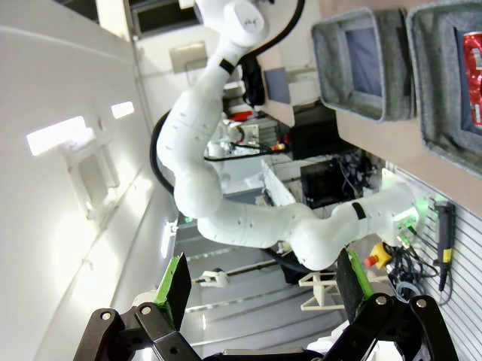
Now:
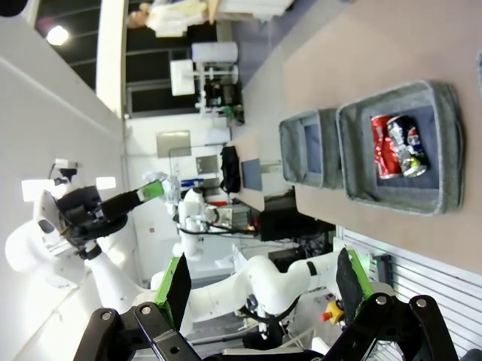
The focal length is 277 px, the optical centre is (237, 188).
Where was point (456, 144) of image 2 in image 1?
out of view
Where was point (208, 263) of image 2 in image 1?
[238, 182]
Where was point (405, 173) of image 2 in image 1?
out of view
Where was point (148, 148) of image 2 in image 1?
[163, 65]
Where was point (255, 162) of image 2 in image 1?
[280, 71]
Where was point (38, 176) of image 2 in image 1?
[44, 124]
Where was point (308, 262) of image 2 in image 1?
[354, 204]
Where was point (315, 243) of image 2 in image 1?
[351, 156]
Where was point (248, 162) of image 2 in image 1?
[272, 71]
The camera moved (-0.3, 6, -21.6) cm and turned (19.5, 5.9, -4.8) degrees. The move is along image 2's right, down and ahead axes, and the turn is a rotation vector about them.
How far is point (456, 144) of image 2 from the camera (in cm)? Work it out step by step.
Same point in image 1: out of view, so can't triangulate
Depth ≈ 33.9 cm
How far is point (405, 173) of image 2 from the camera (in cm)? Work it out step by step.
Same point in image 1: out of view, so can't triangulate
Depth ≈ 44.9 cm
